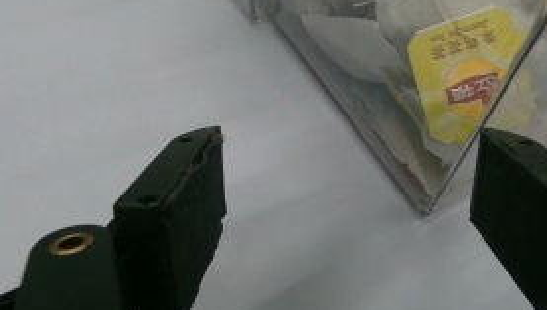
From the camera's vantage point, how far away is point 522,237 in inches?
3.30

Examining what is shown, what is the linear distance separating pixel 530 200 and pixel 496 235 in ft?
0.051

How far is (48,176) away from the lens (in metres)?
0.203

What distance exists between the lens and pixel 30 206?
195 millimetres

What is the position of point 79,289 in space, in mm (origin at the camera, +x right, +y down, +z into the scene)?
(-27, 19, 64)

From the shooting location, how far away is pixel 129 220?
0.076 meters

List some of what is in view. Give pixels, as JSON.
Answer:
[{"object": "box", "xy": [441, 182]}]

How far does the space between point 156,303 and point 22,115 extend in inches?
7.02

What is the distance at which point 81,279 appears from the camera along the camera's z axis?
0.066 metres

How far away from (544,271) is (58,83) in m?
0.232

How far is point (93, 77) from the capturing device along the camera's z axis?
0.235 metres

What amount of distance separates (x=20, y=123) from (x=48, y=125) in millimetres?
13

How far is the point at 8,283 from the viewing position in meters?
0.179

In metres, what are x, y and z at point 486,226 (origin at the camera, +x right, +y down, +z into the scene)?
(0.051, 0.017, 0.100)

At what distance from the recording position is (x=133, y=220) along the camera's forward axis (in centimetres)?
7.6
